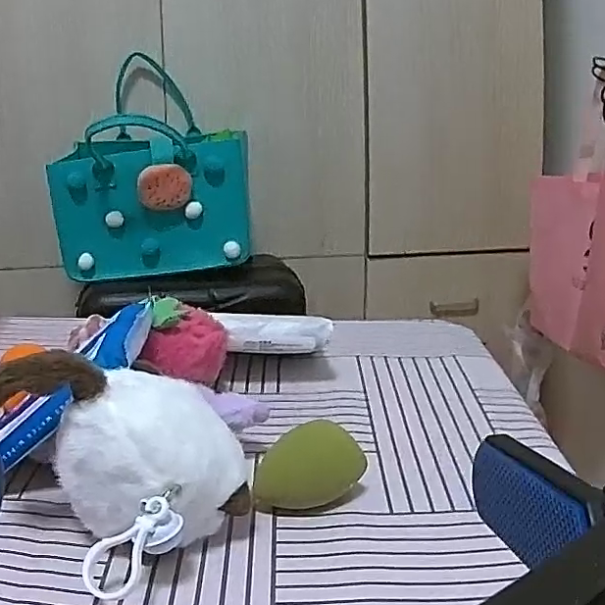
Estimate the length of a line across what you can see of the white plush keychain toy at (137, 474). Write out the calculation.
Actual size ≈ 9.0 cm
Edge pixels: (57, 350), (182, 544)
Size in the image = √((182 − 57)² + (544 − 350)²) = 231 px
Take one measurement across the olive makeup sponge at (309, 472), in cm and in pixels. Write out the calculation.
Actual size ≈ 4.1 cm
Edge pixels: (300, 425), (316, 509)
Size in the image = √((316 − 300)² + (509 − 425)²) = 86 px
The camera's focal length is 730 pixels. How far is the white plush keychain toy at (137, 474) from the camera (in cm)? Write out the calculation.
Depth = focal length × actual size / size in the image = 730 × 9.0 / 231 = 28.4 cm
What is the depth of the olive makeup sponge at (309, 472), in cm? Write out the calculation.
Depth = focal length × actual size / size in the image = 730 × 4.1 / 86 = 34.8 cm
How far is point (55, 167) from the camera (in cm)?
108.2
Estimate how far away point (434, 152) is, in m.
1.292
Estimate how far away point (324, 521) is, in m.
0.327
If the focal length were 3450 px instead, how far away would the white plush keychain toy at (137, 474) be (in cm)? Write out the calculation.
Depth = focal length × actual size / size in the image = 3450 × 9.0 / 231 = 134.4 cm
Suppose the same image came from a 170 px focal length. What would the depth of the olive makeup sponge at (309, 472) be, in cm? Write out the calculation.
Depth = focal length × actual size / size in the image = 170 × 4.1 / 86 = 8.1 cm
